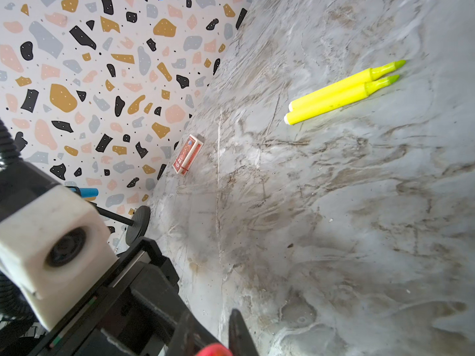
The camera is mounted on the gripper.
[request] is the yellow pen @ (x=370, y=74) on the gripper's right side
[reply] Yes.
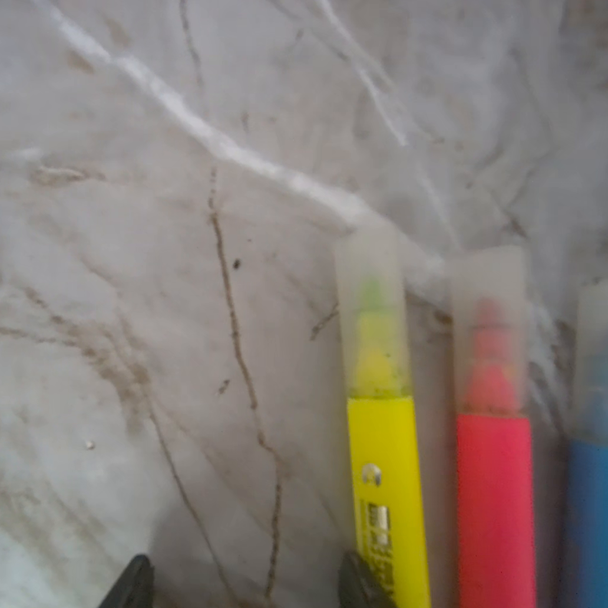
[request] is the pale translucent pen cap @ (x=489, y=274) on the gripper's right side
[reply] Yes.
